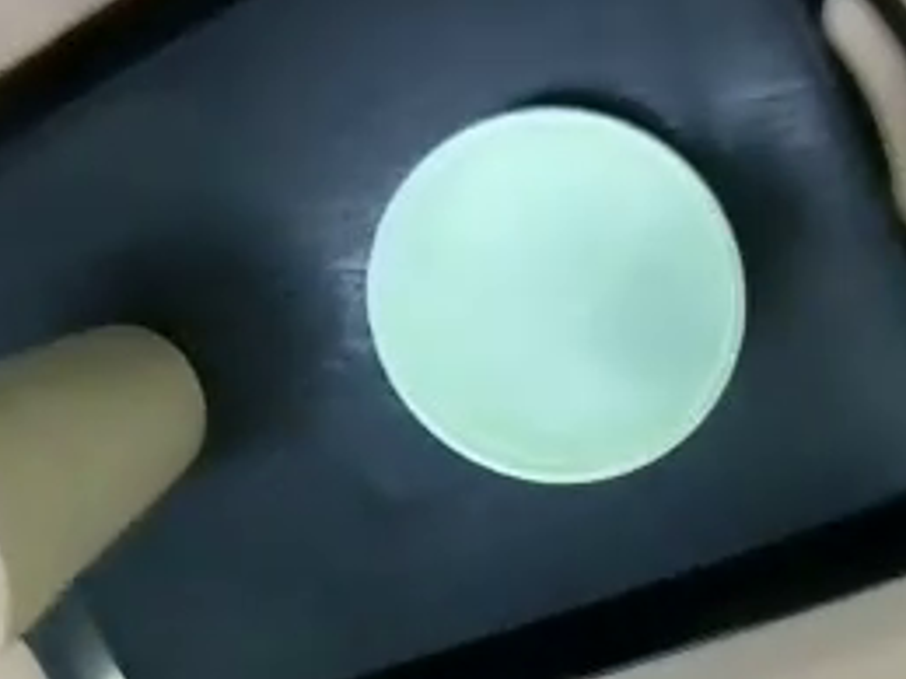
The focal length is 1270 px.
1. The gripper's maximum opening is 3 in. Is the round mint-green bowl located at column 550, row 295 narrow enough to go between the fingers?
no
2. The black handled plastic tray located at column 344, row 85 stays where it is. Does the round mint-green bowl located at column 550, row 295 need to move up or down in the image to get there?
up
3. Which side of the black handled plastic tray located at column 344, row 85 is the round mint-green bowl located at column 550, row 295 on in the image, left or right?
right
